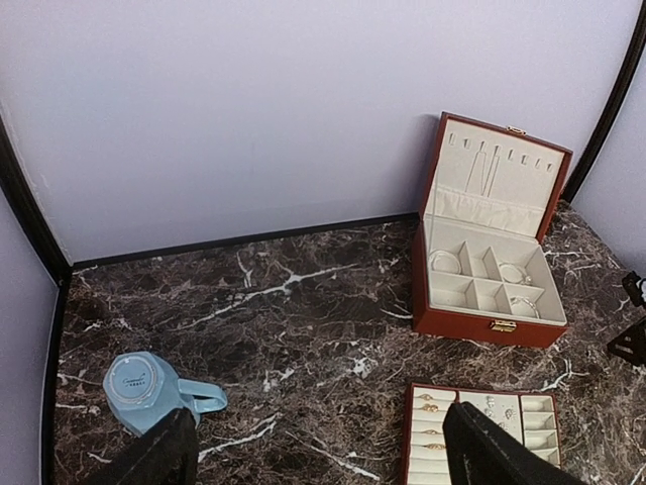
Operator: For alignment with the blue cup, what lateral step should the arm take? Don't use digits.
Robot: fifteen centimetres to the left
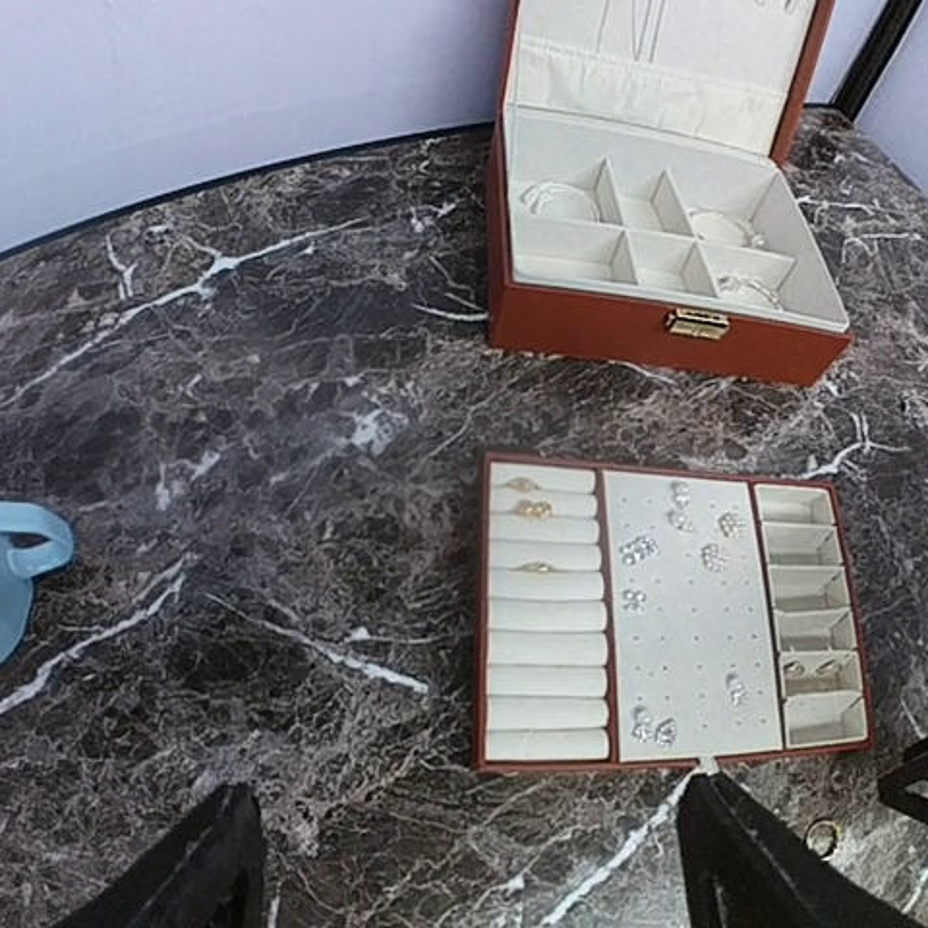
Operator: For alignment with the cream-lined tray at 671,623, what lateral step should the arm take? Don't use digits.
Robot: ten centimetres to the right
